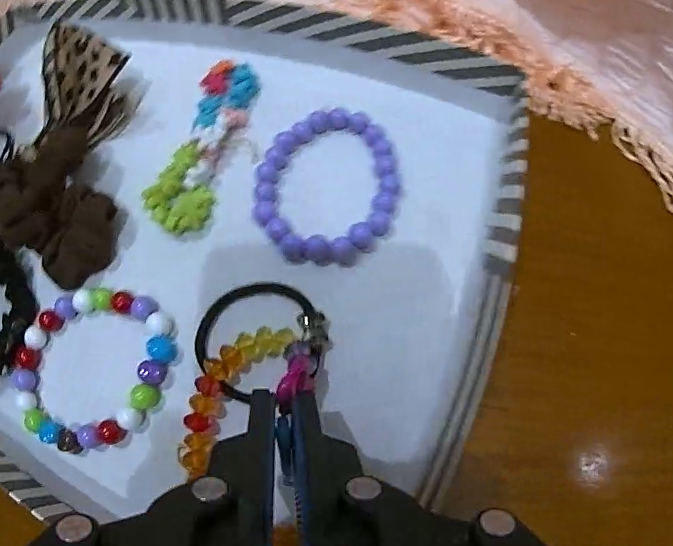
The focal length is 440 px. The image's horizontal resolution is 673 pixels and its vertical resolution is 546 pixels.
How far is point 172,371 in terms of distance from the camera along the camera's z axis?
5.72 inches

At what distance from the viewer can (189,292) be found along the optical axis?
157mm

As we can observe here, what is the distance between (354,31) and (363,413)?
163mm

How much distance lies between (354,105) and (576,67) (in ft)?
0.479

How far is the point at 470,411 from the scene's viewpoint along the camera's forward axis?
11.0cm

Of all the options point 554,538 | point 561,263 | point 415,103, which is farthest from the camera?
point 415,103

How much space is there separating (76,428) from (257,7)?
20.5 centimetres

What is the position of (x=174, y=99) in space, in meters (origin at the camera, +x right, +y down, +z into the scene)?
(-0.079, -0.090, 0.196)

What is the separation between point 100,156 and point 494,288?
0.599ft

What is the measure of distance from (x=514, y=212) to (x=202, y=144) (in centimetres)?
12.4

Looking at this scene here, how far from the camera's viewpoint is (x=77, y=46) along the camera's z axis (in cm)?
16.8

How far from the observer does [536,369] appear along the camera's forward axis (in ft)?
0.495

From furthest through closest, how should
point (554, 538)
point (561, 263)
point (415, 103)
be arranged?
point (415, 103), point (561, 263), point (554, 538)

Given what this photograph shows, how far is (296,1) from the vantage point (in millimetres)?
239

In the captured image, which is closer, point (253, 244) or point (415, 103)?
point (253, 244)

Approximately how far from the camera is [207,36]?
0.672 ft

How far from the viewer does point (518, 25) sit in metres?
0.211

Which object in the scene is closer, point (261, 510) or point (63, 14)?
point (261, 510)

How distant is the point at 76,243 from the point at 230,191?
67 millimetres

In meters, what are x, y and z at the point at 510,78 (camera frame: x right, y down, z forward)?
(0.080, -0.087, 0.169)

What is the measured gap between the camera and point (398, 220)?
170 mm

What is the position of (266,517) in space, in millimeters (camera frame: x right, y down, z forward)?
(-12, 47, 73)
